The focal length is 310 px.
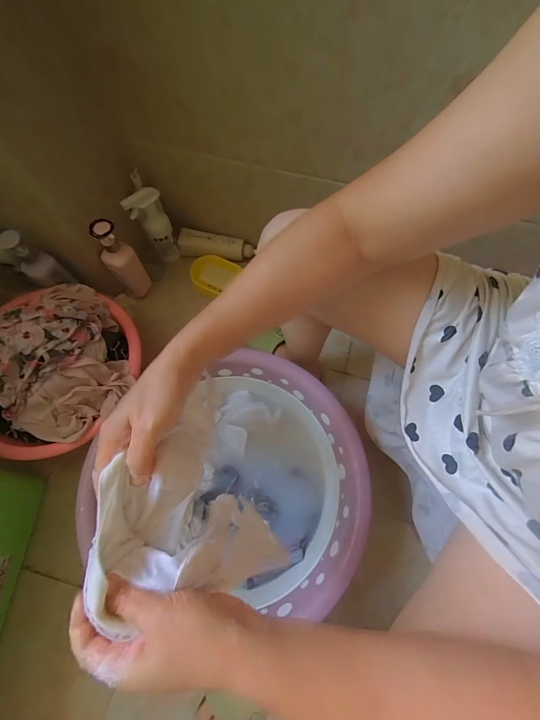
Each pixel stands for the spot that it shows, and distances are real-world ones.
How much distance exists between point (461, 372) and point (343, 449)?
10.29 inches

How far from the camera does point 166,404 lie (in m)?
0.254

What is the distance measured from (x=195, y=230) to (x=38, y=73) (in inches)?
16.44

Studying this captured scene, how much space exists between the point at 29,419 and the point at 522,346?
775 mm

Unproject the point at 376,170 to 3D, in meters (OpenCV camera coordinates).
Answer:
(0.090, -0.160, 0.262)

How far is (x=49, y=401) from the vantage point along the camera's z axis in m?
0.602

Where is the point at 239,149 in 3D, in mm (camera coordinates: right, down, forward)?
(-67, -457, 672)

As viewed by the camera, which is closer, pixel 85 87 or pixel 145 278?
pixel 85 87

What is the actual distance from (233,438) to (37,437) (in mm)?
390

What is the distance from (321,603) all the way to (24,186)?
87.6cm

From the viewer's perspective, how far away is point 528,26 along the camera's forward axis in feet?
0.547

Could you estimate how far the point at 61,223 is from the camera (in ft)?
2.174

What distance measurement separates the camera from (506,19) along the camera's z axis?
402mm

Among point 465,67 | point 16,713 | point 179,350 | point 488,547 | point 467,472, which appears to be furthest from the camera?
point 16,713

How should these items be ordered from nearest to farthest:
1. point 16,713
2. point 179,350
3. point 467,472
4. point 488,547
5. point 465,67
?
point 179,350 < point 488,547 < point 467,472 < point 465,67 < point 16,713

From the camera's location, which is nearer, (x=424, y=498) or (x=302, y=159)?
(x=424, y=498)

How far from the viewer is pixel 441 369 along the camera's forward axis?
406mm

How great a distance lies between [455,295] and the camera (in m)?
0.364

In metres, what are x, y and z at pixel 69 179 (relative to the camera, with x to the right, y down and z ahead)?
(-0.424, -0.382, 0.656)

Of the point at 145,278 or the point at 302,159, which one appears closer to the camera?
the point at 302,159

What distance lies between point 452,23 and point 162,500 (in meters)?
0.671

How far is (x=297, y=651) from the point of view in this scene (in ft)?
0.683

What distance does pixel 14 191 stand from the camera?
1.893 feet
